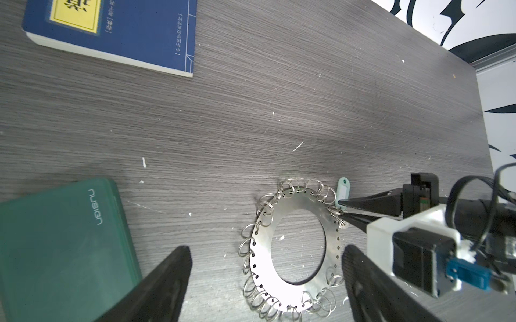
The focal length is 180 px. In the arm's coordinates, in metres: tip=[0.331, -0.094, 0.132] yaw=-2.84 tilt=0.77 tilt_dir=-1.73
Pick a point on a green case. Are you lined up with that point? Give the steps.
Green case: at (55, 251)
Where the gripper would land, going straight down: (219, 224)
Gap right in the image ≈ -0.121 m
Gap up in the image ≈ -0.006 m
Image right, in the arm's axes = (cos(yaw), sin(yaw)) = (cos(-2.84), sin(-2.84)) = (-0.955, -0.297)
Image up, in the arm's axes = (-sin(yaw), cos(yaw)) = (0.297, -0.955)
Move = gap right × image right + gap up × image up = -0.121 × (-0.955, -0.297) + (-0.006) × (0.297, -0.955) = (0.114, 0.042) m
New position = tip + move = (0.331, -0.094) + (0.114, 0.042) = (0.445, -0.052) m
Distance to move = √(0.114² + 0.042²) = 0.121 m
Lined up (within 0.02 m)? 0.121 ≥ 0.02, so no
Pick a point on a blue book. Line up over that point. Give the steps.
Blue book: at (111, 36)
Where the gripper would land, going straight down: (219, 224)
Gap right in the image ≈ -0.114 m
Gap up in the image ≈ 0.172 m
Image right, in the arm's axes = (cos(yaw), sin(yaw)) = (cos(-2.84), sin(-2.84)) = (-0.955, -0.297)
Image up, in the arm's axes = (-sin(yaw), cos(yaw)) = (0.297, -0.955)
Move = gap right × image right + gap up × image up = -0.114 × (-0.955, -0.297) + 0.172 × (0.297, -0.955) = (0.160, -0.130) m
New position = tip + move = (0.331, -0.094) + (0.160, -0.130) = (0.491, -0.224) m
Distance to move = √(0.160² + (-0.130)²) = 0.206 m
Lined up to begin with (within 0.02 m)? 0.206 ≥ 0.02, so no
